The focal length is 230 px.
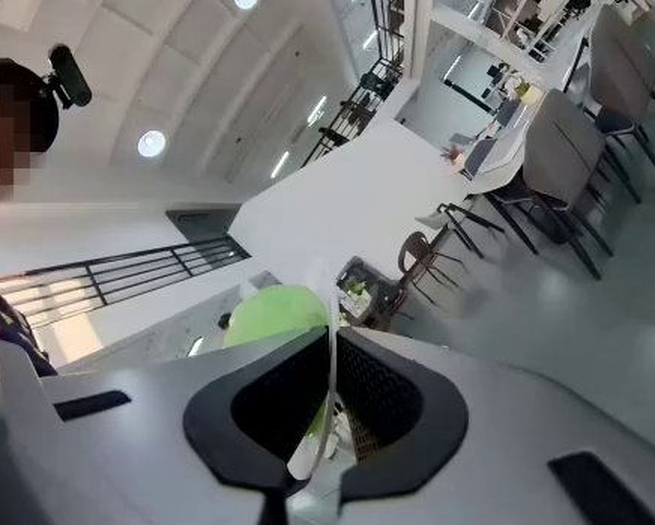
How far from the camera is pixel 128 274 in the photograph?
114.67 inches

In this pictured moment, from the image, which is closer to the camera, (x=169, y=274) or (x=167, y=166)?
(x=169, y=274)

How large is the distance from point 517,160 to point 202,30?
6110 mm

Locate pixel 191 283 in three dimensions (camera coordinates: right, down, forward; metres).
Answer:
(-2.206, 0.404, 3.449)

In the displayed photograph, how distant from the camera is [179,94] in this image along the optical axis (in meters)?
3.807

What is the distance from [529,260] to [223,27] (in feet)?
22.298

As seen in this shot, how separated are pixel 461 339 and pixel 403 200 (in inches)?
107.89

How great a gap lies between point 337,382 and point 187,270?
4.366m

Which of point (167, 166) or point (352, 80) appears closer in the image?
point (167, 166)

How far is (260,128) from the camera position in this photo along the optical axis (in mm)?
6462

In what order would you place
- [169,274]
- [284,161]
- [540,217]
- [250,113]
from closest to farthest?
[540,217] < [169,274] < [250,113] < [284,161]

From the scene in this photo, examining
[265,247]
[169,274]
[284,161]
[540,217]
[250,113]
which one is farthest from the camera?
[284,161]

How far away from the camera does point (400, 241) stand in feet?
13.018

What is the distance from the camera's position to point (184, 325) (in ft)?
10.806

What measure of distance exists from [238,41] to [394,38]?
387.0 cm

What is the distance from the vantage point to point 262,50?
435.0 centimetres

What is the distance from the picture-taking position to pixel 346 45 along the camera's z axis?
15.445 ft

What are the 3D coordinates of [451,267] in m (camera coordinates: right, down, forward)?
(1.528, 0.096, 2.626)

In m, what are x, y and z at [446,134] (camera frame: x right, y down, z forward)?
(3.443, -3.522, 5.307)

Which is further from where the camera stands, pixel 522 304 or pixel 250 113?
pixel 250 113

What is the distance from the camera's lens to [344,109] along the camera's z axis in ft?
17.367

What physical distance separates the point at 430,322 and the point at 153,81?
6.492m

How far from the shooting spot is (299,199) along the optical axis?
14.337 feet
